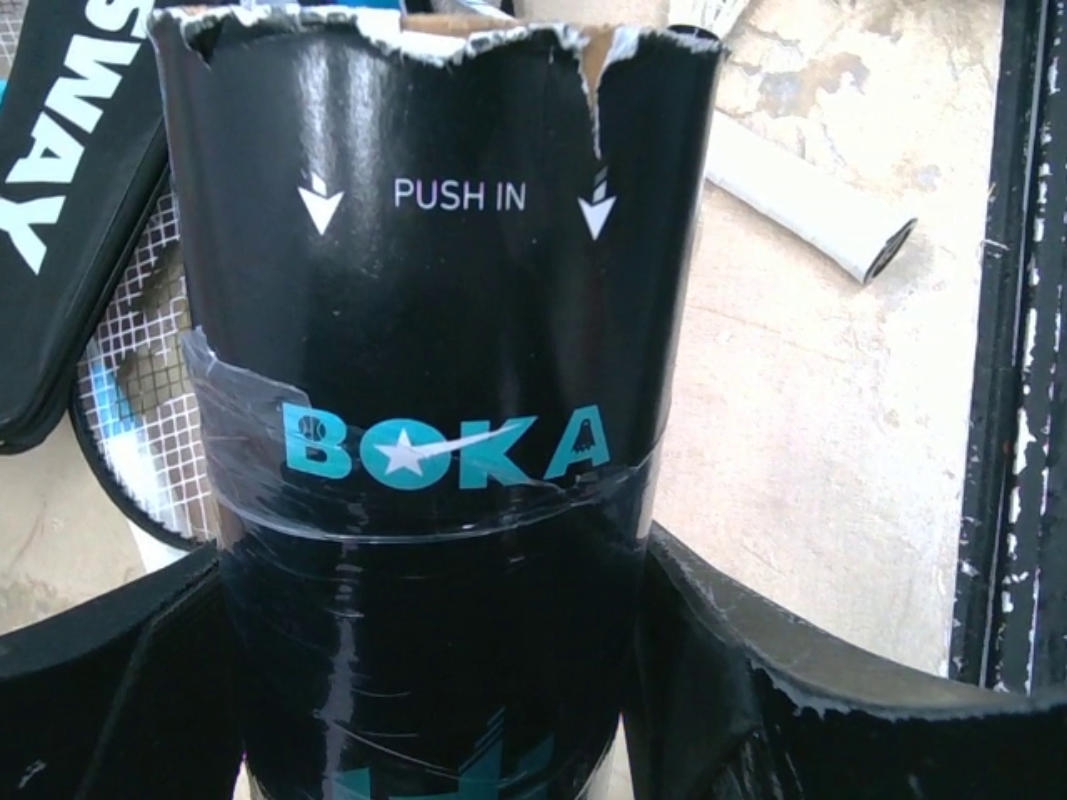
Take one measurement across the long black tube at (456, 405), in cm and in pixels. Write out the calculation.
Actual span: about 6.1 cm
Edge pixels: (199, 405), (669, 405)
Span in pixels = 669 - 199 = 470 px
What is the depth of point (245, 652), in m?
0.10
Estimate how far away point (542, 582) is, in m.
0.09
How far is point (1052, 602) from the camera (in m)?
0.25
